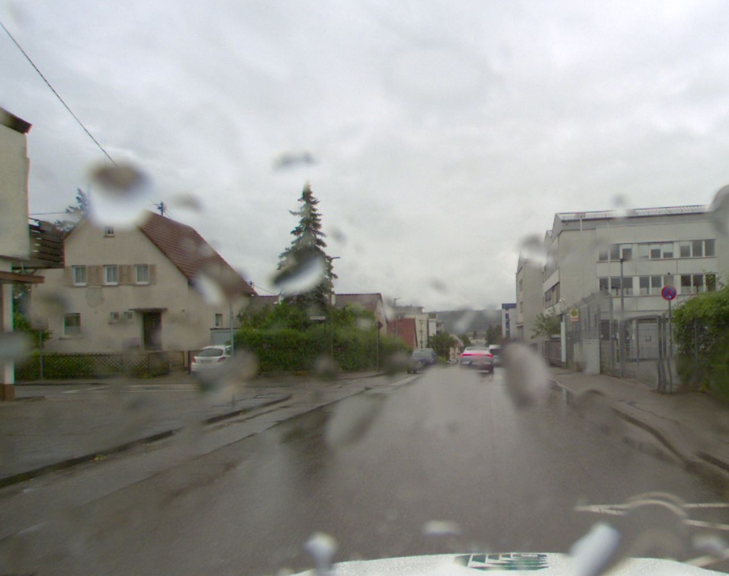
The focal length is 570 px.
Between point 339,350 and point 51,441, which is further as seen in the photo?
point 339,350

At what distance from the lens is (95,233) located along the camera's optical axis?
1433 inches

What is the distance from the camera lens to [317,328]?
104ft

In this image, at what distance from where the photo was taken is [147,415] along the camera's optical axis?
13529 millimetres

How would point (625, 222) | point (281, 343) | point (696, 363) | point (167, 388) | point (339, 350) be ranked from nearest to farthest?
point (696, 363) → point (167, 388) → point (281, 343) → point (339, 350) → point (625, 222)

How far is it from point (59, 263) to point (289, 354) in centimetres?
1374

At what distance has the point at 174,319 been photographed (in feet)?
115

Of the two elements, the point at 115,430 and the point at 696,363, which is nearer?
the point at 115,430

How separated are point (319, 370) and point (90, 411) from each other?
56.4 feet

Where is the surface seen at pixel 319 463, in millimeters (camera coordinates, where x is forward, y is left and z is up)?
(7695, 521, -2284)

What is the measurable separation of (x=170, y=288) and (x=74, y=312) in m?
5.34

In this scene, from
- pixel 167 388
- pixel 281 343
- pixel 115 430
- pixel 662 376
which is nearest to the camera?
pixel 115 430

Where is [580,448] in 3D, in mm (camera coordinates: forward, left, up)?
(7560, -3062, -2243)

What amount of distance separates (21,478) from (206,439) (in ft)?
10.0

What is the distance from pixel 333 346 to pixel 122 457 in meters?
22.9

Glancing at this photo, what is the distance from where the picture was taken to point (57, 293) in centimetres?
3646

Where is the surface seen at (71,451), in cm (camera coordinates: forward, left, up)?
(923, 403, -237)

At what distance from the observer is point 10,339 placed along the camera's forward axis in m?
16.0

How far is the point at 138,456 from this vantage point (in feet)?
30.7

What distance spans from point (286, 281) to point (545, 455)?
90.4ft

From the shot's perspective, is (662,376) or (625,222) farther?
(625,222)

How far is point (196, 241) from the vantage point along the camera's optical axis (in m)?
43.9

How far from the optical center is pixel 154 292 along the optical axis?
35.5m
